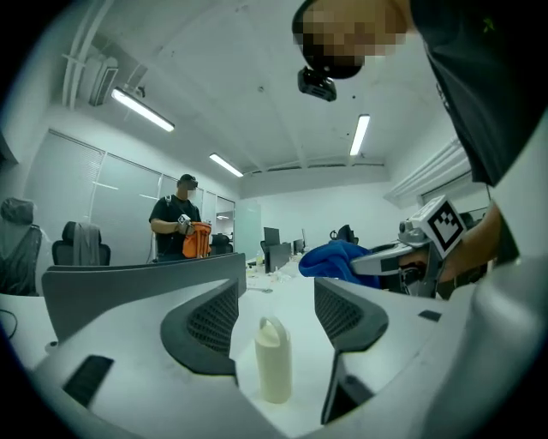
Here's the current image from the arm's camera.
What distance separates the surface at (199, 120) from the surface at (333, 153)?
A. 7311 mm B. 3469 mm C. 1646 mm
B
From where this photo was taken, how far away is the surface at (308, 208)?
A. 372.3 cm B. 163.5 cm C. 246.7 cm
A
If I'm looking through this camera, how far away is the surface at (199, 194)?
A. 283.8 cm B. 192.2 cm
A
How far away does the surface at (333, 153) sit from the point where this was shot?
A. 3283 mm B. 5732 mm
A
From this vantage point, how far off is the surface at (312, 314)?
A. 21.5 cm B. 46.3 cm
B
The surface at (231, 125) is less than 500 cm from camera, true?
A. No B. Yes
B
